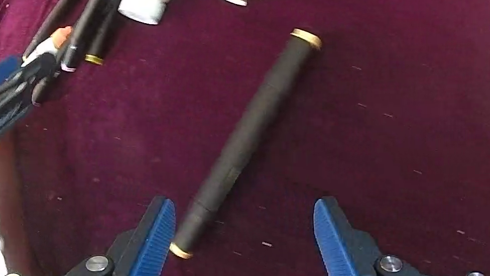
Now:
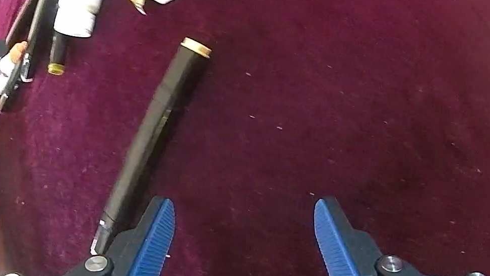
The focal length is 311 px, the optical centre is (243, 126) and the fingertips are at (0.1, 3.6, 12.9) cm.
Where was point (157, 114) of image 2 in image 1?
[267, 98]
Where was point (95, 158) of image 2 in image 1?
[171, 149]
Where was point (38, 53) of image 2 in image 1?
[87, 39]
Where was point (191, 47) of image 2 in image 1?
[305, 38]
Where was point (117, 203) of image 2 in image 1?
[213, 194]
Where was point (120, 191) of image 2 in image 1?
[216, 182]
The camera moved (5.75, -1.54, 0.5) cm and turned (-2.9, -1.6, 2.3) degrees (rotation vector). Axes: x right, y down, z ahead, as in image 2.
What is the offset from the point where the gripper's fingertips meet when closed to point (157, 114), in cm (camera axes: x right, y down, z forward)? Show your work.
Match in image 1: (267, 98)
Lens distortion: small
Corrected for the turn = (267, 98) rotated by (2.9, 1.6, -2.3) degrees = (274, 81)
Shift in x = 274 - 157 = 117 px
Pixels from centre = 274 - 243 = 31 px
Depth = (focal length × move right - pixels from centre × move ahead) / shift = (311 × 5.75 - 31 × 0.5) / 117 = (1788.25 - 15.5) / 117 = 1772.75 / 117 = 15.2 cm
Right of the camera = (x - centre x) × depth / focal length = (157 - 243) × 15.2 / 311 = -4.2 cm
Down from the camera = (y - centre y) × depth / focal length = (114 - 126) × 15.2 / 311 = -0.6 cm
Offset = (right, down, depth) - fingertips = (-4.2, -0.6, 15.2) - (0.1, 3.6, 12.9) = (-4.3, -4.2, 2.3) cm
Is that point where the fingertips would close? no
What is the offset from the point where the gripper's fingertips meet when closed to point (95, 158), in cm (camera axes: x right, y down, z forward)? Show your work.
Match in image 1: (171, 149)
Lens distortion: too large to triangulate
Depth by eye ≈ 18.4 cm
Right of the camera ≈ -9.6 cm
Down from the camera ≈ 2.0 cm
Offset = (right, down, depth) - fingertips = (-9.6, 2.0, 18.4) - (0.1, 3.6, 12.9) = (-9.7, -1.6, 5.5) cm
Is that point where the fingertips would close? no
